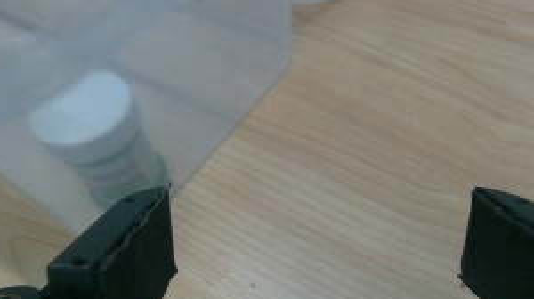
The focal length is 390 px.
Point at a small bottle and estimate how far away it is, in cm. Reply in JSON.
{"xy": [84, 125], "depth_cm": 13.7}
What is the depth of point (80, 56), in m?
0.11
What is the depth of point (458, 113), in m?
0.22
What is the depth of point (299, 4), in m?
0.28
